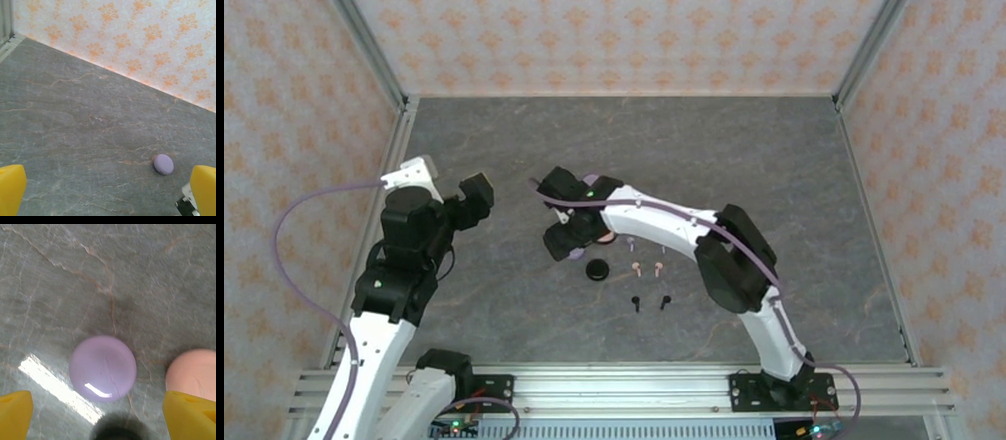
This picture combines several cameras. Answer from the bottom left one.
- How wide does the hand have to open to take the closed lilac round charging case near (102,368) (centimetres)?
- I'd put it at 4.8 cm.
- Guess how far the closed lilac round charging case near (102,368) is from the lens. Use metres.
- Around 0.122 m.
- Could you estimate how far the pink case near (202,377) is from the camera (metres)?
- Looks like 0.117 m.
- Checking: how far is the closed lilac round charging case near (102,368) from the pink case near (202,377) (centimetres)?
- 6.6 cm or so.
